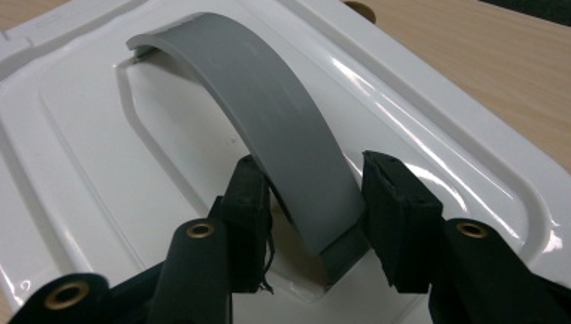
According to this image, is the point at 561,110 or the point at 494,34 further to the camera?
the point at 494,34

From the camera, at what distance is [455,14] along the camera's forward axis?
0.334 meters

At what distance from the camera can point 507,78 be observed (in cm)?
29.7

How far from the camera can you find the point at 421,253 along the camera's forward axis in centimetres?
7.8

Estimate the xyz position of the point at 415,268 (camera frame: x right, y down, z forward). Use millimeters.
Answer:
(32, 26, 79)

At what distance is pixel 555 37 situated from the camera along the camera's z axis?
0.317m

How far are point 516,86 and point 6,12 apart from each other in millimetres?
530

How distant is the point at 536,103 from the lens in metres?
0.284

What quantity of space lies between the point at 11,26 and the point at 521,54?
20.65 inches

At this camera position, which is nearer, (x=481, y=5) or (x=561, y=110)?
(x=561, y=110)

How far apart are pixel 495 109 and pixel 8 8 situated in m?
0.512

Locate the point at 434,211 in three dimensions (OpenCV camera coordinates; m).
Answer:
(0.035, 0.012, 0.075)

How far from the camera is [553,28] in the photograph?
0.322m

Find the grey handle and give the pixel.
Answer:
(271, 119)

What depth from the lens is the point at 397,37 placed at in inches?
12.64

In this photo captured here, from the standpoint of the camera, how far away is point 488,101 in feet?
0.936

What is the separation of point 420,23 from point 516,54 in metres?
0.097
